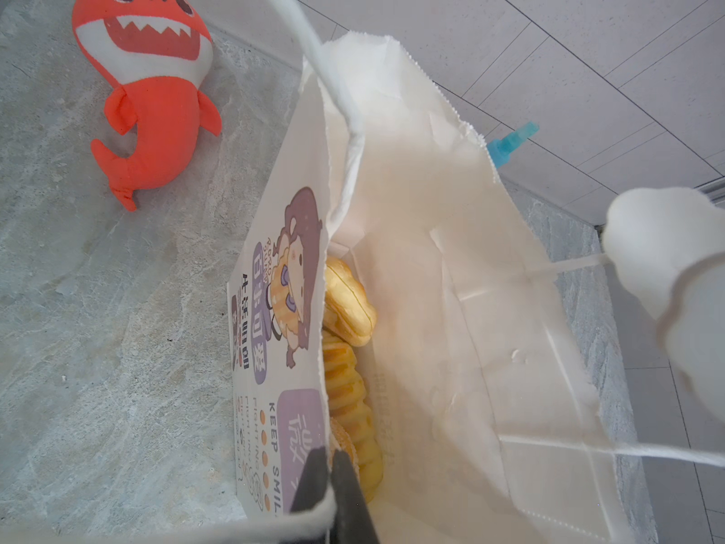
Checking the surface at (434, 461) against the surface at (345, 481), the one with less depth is the surface at (345, 481).
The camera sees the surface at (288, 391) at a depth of 0.123 m.
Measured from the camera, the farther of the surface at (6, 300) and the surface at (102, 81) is the surface at (102, 81).
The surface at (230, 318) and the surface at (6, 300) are 0.190 m apart.
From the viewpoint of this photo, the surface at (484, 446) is 0.206 m away.
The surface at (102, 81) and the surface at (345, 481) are 0.461 m apart.
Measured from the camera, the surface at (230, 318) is 0.300 m away.
